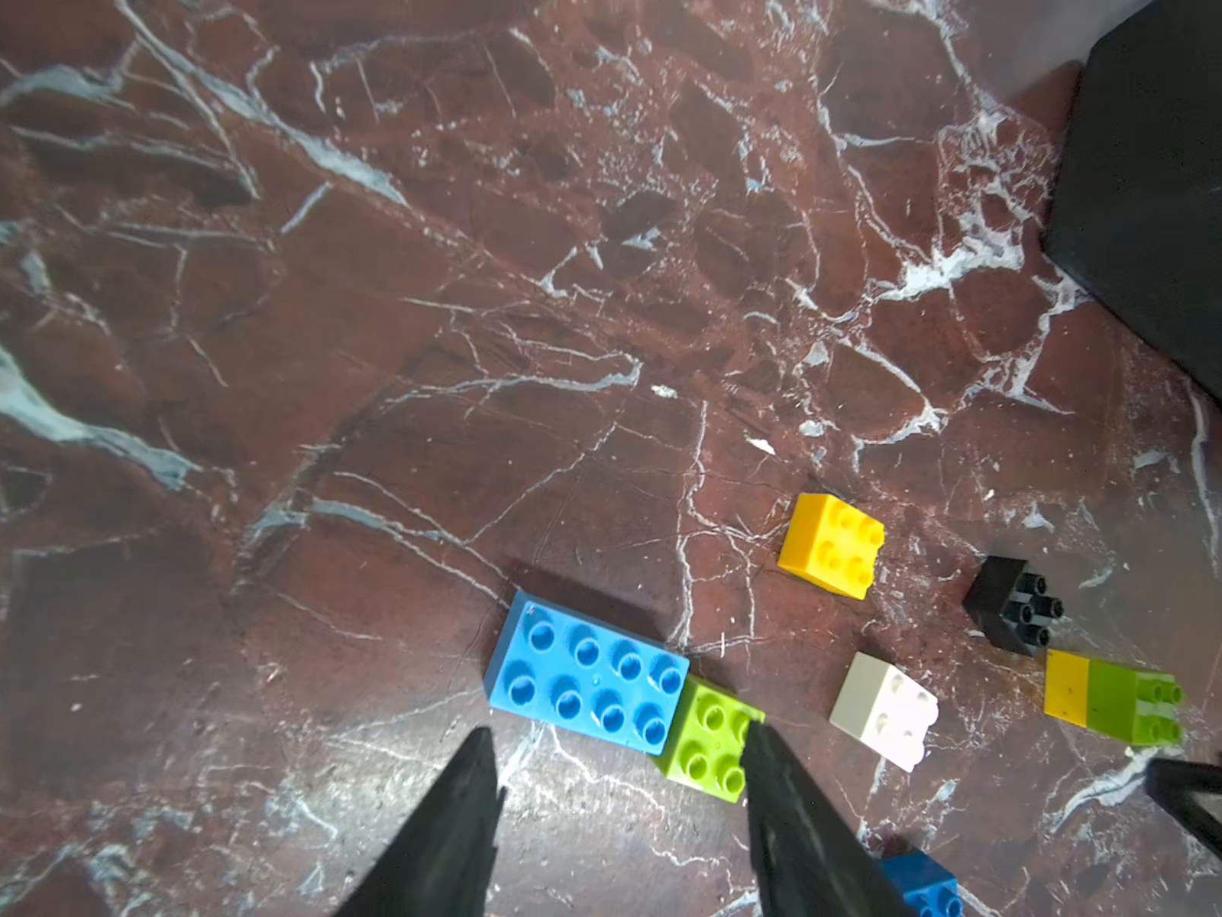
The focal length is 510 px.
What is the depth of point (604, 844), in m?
0.188
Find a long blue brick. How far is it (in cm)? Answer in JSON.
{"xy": [586, 684], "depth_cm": 16.9}
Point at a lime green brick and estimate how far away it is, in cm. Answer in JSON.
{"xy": [710, 751], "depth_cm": 18.4}
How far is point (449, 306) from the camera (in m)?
0.178
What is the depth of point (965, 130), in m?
0.274
